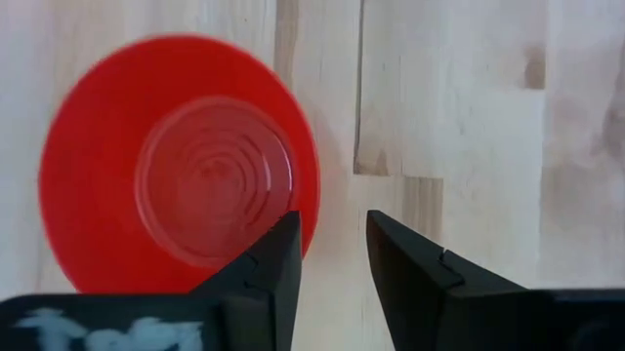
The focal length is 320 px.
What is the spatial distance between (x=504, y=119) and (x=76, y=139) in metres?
0.20

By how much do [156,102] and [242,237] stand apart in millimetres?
78

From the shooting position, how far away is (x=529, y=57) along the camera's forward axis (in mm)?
148

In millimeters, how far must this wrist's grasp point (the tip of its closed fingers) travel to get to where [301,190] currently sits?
48

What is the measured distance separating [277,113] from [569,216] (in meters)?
0.14

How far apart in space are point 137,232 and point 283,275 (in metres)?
0.12

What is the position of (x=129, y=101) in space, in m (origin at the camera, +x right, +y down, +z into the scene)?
(-0.084, -0.033, 0.146)

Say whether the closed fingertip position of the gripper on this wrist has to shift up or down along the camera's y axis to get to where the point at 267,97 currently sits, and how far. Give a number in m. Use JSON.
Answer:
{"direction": "up", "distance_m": 0.054}

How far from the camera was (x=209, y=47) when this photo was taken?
13.4 centimetres

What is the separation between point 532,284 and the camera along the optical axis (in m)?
0.15

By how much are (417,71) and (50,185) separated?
172 millimetres

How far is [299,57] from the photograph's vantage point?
0.16 metres

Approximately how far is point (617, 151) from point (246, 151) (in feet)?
0.56

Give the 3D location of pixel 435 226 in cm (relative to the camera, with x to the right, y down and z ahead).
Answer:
(6.0, 2.6, 15.3)

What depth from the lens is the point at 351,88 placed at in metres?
0.16

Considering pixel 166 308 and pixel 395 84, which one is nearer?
pixel 166 308

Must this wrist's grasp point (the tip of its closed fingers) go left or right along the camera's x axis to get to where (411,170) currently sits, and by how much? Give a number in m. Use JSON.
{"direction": "right", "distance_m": 0.039}

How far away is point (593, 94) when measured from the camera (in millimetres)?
144

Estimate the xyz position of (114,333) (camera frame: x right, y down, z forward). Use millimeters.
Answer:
(-21, 17, 34)

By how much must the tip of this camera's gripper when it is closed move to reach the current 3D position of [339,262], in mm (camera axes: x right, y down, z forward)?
(4, 26, 49)

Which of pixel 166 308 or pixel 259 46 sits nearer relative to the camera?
pixel 166 308

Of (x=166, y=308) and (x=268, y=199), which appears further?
(x=268, y=199)

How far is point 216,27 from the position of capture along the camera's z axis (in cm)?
17.0

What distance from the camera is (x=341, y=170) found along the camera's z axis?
15.9 centimetres

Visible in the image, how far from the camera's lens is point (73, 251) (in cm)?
13.3
